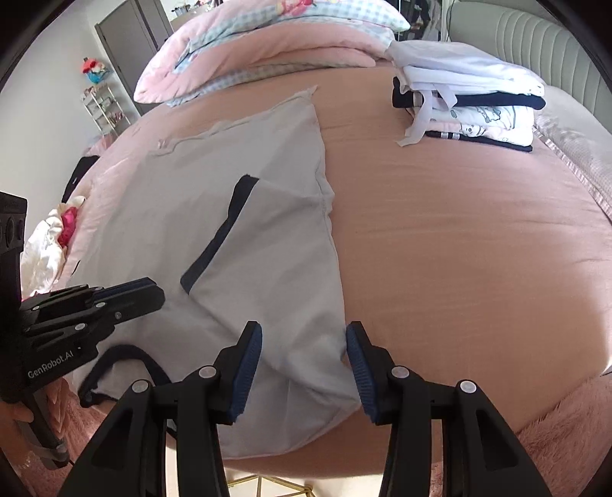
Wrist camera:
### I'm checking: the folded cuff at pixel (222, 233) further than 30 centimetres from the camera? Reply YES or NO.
NO

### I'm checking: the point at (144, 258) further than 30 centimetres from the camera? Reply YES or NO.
NO

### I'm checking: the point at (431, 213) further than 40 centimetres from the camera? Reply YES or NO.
NO

